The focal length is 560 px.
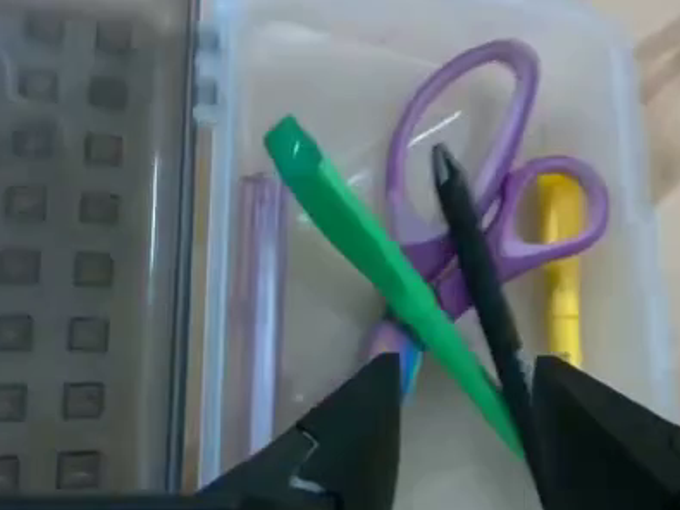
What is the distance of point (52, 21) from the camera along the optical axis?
16.9 cm

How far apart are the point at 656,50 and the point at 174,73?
0.651 feet

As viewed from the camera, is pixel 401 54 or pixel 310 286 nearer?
pixel 310 286

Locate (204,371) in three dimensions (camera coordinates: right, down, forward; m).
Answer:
(-0.036, 0.032, 0.156)

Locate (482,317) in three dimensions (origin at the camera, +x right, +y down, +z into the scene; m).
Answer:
(0.042, 0.019, 0.160)

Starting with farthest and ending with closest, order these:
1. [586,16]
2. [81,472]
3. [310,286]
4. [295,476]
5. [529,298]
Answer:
[586,16] → [529,298] → [310,286] → [81,472] → [295,476]

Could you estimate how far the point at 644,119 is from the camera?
220mm

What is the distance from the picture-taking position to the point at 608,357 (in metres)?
0.191

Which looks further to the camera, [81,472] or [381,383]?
[81,472]

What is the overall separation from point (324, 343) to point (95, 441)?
0.063m

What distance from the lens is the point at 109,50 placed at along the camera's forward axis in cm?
17.0

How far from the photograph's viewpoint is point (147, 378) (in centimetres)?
15.3

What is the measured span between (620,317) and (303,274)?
0.120 meters

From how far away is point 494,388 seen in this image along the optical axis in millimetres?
160

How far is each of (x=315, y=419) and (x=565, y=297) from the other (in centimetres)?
13.4

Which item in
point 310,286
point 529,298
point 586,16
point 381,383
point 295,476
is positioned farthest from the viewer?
point 586,16

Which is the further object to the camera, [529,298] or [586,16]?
[586,16]

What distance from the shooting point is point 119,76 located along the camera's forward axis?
0.169m

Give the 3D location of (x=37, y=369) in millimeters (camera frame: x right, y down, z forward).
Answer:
(-75, 29, 149)

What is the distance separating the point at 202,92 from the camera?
0.569 feet

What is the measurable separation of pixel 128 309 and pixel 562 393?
0.382 ft

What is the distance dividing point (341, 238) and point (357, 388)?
0.216ft

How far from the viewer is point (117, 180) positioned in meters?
0.163
